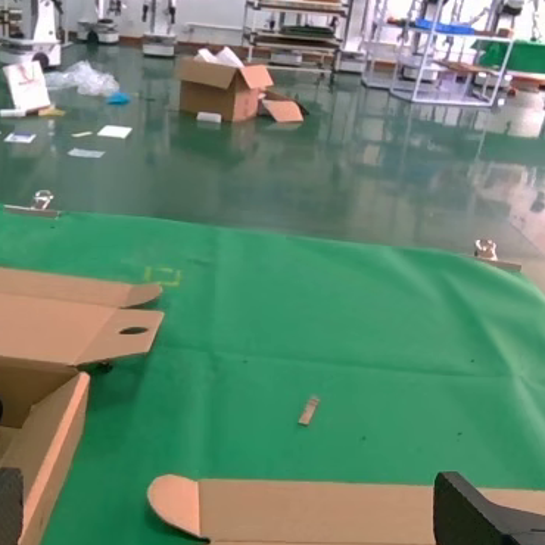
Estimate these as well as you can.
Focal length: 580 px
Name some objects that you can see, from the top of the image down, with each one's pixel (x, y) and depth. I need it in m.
1. clear plastic bag: [81, 77]; 4.811 m
2. brown cardboard carton: [229, 92]; 4.051 m

